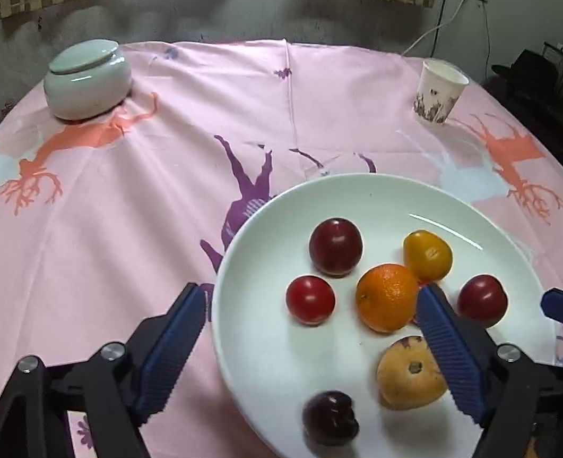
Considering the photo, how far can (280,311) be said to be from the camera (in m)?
0.218

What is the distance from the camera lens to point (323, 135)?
15.03 inches

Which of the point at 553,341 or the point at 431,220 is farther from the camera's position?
the point at 431,220

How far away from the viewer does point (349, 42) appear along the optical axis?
997mm

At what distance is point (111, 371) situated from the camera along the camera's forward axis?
7.1 centimetres

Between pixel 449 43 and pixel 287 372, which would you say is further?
pixel 449 43

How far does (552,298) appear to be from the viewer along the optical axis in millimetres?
134

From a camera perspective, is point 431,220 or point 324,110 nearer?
point 431,220

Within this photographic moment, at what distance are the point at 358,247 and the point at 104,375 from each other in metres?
0.192

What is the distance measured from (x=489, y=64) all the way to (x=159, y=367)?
4.933ft

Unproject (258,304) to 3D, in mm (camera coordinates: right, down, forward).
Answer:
(-16, 50, 215)

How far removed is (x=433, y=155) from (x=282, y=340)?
0.990ft

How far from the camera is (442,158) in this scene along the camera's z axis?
0.369 m

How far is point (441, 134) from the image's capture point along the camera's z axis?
0.407 metres

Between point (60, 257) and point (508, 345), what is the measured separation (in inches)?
11.84

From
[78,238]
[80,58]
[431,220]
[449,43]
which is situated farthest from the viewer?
[449,43]

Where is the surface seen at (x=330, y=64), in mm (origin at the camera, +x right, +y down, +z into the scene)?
(85, -292, 524)

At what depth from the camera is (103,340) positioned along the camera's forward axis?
19.7 cm

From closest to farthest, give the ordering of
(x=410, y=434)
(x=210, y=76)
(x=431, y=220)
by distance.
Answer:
(x=410, y=434), (x=431, y=220), (x=210, y=76)

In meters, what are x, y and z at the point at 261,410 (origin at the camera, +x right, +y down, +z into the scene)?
(-0.013, 0.099, 0.158)

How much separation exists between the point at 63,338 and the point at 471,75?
148.0 cm

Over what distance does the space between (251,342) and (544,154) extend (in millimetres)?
512

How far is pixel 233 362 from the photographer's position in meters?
0.173
